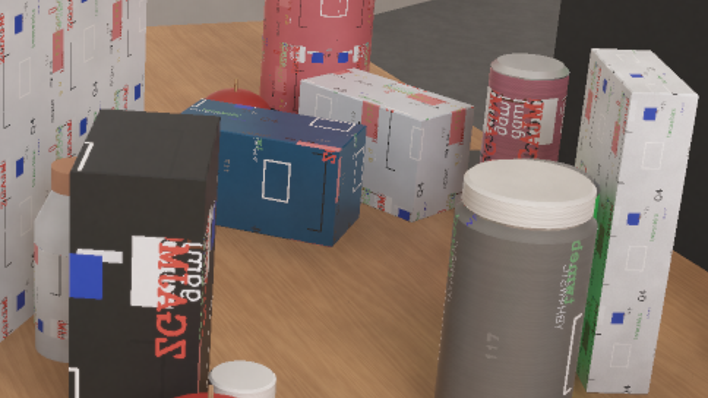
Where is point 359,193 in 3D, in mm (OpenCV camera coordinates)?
(4, -4, 1092)

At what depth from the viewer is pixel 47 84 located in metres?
0.876

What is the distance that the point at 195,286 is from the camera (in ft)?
2.357

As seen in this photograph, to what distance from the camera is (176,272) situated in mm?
716

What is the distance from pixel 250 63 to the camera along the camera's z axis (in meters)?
1.473

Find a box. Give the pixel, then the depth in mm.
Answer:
(631,209), 834 mm

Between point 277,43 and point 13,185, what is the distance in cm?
37.7

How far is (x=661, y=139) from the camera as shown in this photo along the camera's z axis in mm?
821

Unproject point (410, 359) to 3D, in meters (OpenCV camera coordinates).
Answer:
(0.033, 0.095, 0.896)

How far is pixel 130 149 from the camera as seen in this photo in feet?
2.395

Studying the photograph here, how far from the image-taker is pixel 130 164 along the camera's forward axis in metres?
0.710

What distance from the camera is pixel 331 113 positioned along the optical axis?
1136 mm
